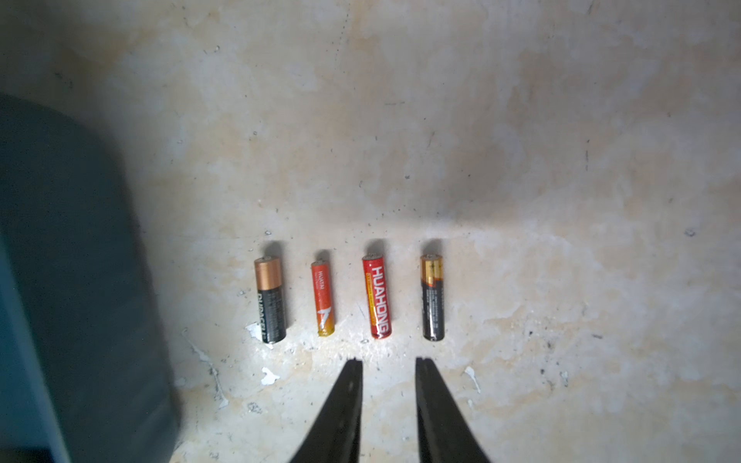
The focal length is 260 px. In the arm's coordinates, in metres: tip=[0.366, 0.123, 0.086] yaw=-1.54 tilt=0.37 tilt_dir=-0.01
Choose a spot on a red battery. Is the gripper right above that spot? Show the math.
Red battery: at (376, 297)
Spot straight below the gripper: (383, 308)
Error right in the picture ≈ -0.004 m
Error up in the picture ≈ 0.007 m
Picture right, in the arm's axes = (cos(yaw), sin(yaw)) = (cos(-1.54), sin(-1.54)) = (0.031, -1.000)
Picture up, in the arm's axes = (-sin(yaw), cos(yaw)) = (1.000, 0.031)
Move = error right × picture right + error up × picture up = -0.004 × (0.031, -1.000) + 0.007 × (1.000, 0.031) = (0.007, 0.004) m
Goal = tip + move = (0.366, 0.123) + (0.007, 0.004) = (0.373, 0.127) m
Distance to move = √(0.007² + 0.004²) = 0.008 m
Lined up (within 0.02 m)? 0.008 < 0.02, so yes
